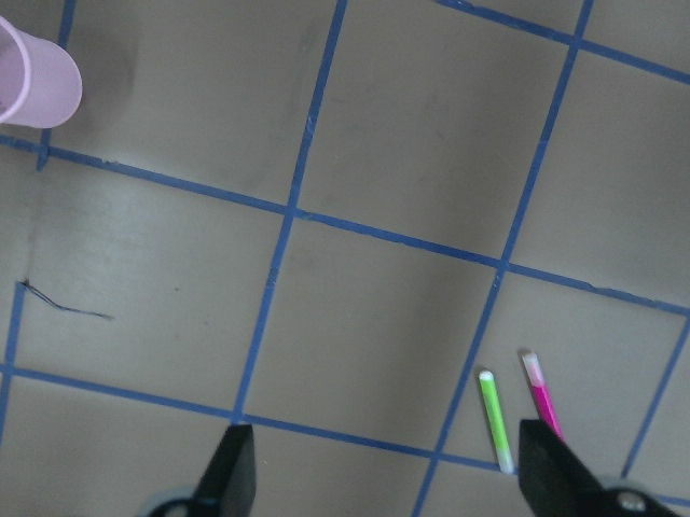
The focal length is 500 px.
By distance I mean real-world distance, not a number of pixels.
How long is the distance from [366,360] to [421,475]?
6.40 inches

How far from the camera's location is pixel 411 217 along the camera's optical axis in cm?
53.0

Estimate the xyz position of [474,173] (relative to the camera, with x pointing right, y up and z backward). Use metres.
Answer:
(0.134, 0.089, -0.526)

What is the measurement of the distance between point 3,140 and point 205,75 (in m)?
0.206

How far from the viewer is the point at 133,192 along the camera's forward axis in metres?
0.503

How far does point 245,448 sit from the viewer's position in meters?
0.134

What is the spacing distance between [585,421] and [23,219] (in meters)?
0.660

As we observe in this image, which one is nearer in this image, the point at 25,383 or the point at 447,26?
the point at 447,26

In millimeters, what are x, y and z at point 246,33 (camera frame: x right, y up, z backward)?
(-97, 216, -481)

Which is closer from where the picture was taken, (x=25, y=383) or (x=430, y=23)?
(x=430, y=23)

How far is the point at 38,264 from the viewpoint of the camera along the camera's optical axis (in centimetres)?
51.1

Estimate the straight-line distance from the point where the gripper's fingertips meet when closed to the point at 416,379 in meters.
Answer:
0.422

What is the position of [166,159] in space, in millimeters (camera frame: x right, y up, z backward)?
(-180, 98, -499)

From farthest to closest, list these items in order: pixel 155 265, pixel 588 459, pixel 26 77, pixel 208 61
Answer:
pixel 588 459, pixel 155 265, pixel 208 61, pixel 26 77

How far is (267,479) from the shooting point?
0.581 metres

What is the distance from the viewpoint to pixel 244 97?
0.493 metres

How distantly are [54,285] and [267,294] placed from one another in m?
0.219

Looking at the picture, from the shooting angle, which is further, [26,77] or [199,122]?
[199,122]

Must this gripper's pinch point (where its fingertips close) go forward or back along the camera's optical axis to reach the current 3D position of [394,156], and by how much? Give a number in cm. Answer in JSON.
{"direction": "forward", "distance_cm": 35.6}

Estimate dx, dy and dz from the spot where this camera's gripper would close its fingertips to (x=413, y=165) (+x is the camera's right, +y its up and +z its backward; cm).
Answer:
(5.7, 15.4, -35.9)

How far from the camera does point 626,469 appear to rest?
61.5 cm

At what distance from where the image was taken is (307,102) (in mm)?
499

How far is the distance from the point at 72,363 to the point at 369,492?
1.197ft

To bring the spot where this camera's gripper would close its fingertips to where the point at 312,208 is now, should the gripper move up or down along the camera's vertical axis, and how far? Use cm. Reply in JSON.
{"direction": "up", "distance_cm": 11.0}

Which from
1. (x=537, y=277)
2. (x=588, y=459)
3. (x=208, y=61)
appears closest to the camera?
(x=208, y=61)

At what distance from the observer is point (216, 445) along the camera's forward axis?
56.7cm

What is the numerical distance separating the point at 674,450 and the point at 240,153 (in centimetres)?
62.6
